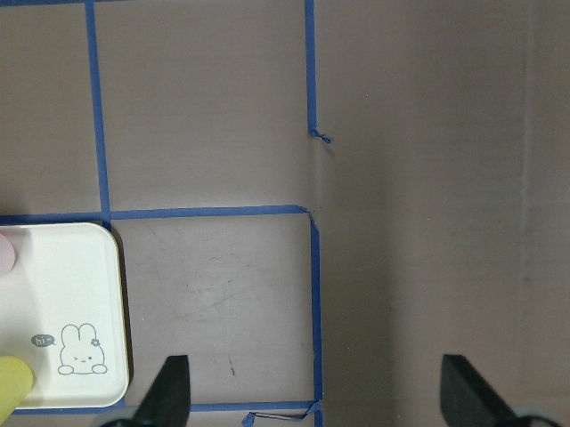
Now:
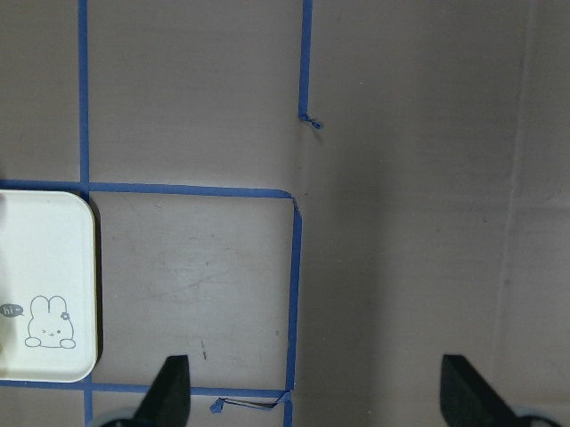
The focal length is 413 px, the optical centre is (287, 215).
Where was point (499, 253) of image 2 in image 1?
[515, 252]
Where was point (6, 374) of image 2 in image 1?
[42, 402]
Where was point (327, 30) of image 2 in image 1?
[330, 47]
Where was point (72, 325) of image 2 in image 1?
[103, 350]
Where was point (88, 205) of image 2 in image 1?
[110, 233]
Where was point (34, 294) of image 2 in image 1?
[64, 323]
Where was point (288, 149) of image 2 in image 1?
[300, 165]
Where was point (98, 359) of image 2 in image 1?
[130, 382]
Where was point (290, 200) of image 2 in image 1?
[306, 215]
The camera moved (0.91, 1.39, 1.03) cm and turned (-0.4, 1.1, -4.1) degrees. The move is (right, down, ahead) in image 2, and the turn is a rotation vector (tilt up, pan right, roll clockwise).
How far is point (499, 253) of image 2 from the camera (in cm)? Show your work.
In image 1: (515, 252)
Lens distortion: small
Corrected for the turn = (515, 252) rotated by (0.4, -1.1, 4.1) degrees = (502, 264)
Shift in y = 264 − 253 = 11 px
Pixels from centre = 264 − 215 = 49 px
Depth = (focal length × move down − pixels from centre × move ahead) / shift = (413 × 1.39 − 49 × 1.03) / 11 = (574.07 − 50.47) / 11 = 523.6 / 11 = 47.6 cm
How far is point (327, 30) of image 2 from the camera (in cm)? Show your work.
In image 1: (330, 47)
Lens distortion: small
Corrected for the turn = (330, 47) rotated by (0.4, -1.1, 4.1) degrees = (334, 47)
Shift in y = 47 − 30 = 17 px
Pixels from centre = 47 − 215 = -168 px
Depth = (focal length × move down − pixels from centre × move ahead) / shift = (413 × 1.39 − (-168) × 1.03) / 17 = (574.07 − (-173.04)) / 17 = 747.11 / 17 = 43.9 cm
